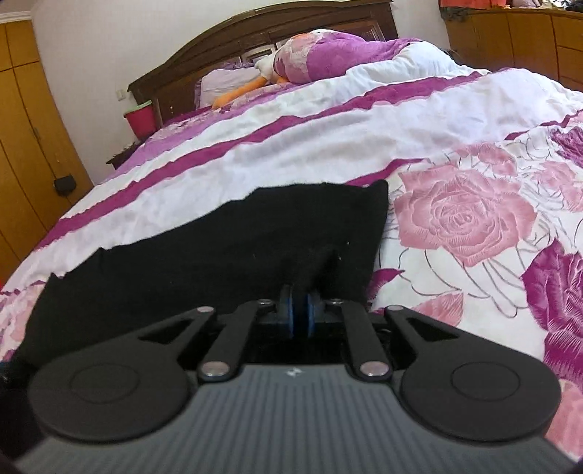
<question>Is distance camera to the point at (400, 363) smaller than 4 cm?
[1] No
[2] Yes</question>
<answer>1</answer>
<question>Distance of the point at (485, 251) relative to the point at (400, 363)?
[1] 11.2 cm
[2] 23.7 cm
[3] 5.3 cm</question>
<answer>1</answer>
<question>Is the point at (295, 218) nearer to the camera than the point at (485, 251), or the other way round?
[1] the point at (485, 251)
[2] the point at (295, 218)</question>
<answer>1</answer>
<question>How far into the scene is the point at (467, 32), counting from the camera?
[1] 85.0 cm
[2] 241.7 cm
[3] 120.5 cm
[4] 170.6 cm</question>
<answer>3</answer>
<question>Can you tell how far the point at (239, 403) is from the camera?
[1] 3.1 cm
[2] 7.0 cm
[3] 4.7 cm</question>
<answer>3</answer>
<question>Of the two, the point at (63, 185) and the point at (360, 286), which is closest to the camera?
[1] the point at (360, 286)
[2] the point at (63, 185)</question>
<answer>1</answer>
